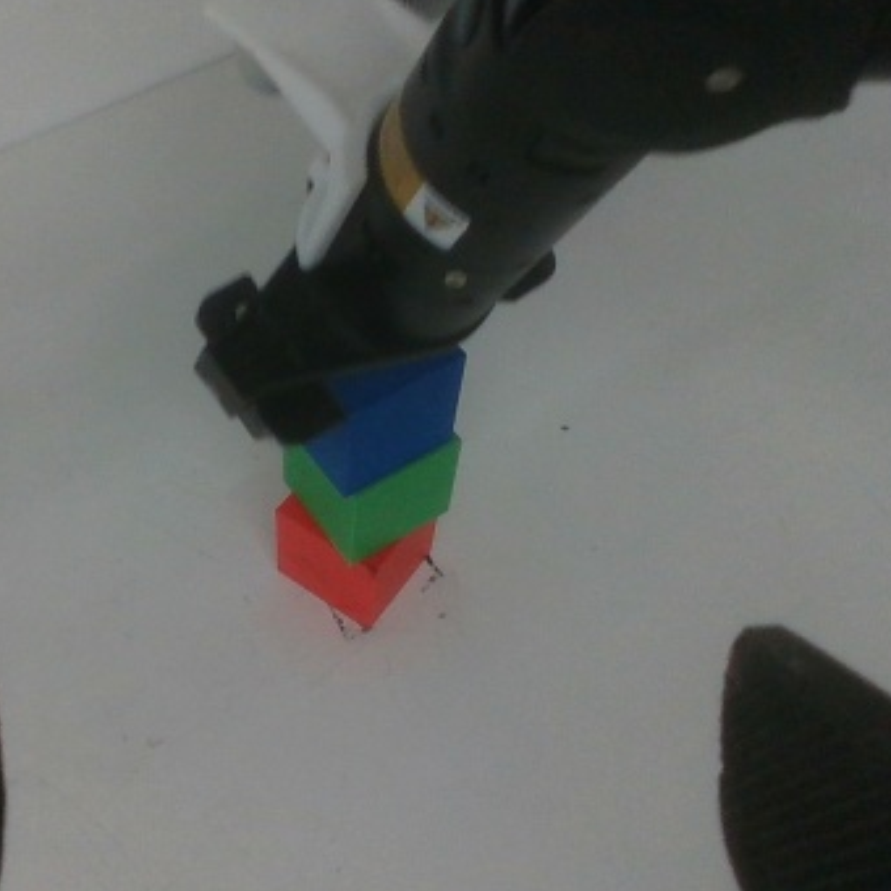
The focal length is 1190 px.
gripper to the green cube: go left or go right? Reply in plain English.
Right.
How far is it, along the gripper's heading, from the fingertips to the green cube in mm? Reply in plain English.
Around 315 millimetres forward.
